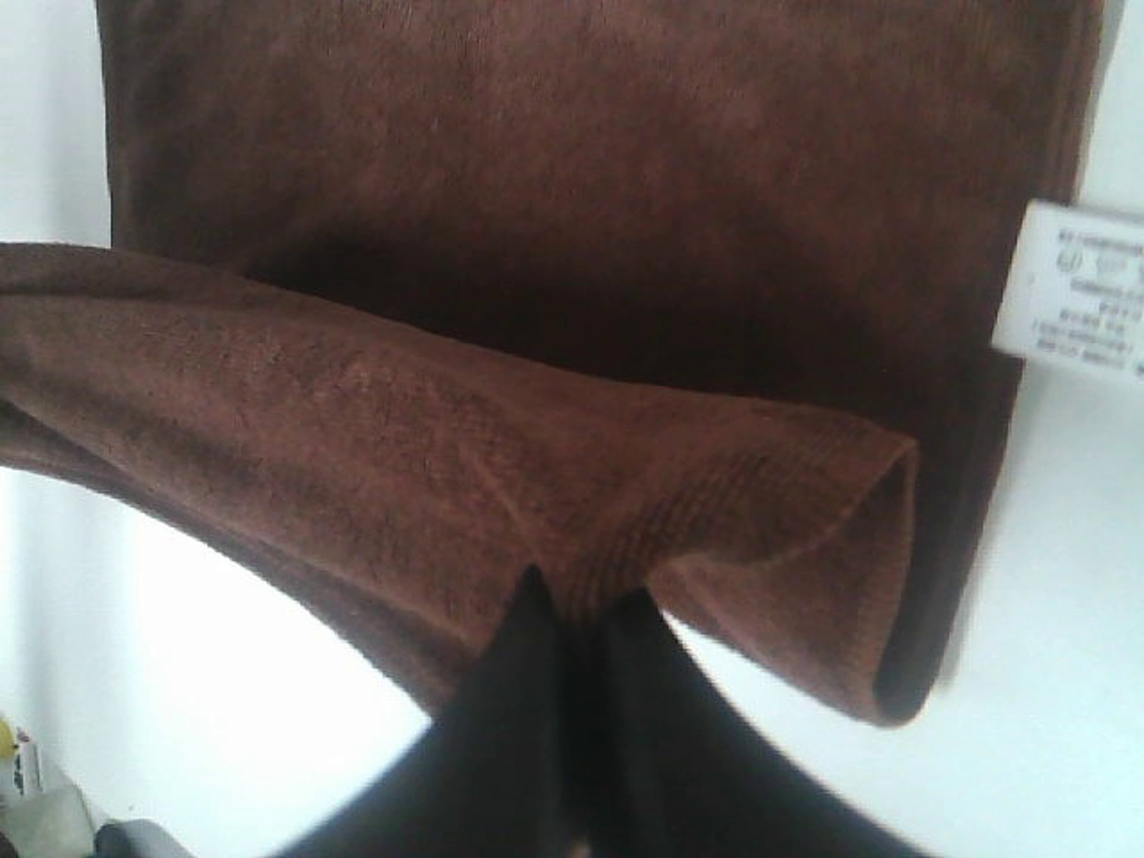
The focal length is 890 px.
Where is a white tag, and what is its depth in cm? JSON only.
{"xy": [1085, 288], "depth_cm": 15.6}
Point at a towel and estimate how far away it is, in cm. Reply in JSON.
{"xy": [590, 215], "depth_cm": 21.2}
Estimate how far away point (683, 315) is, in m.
0.202
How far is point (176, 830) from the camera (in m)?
0.398
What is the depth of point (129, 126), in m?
0.314
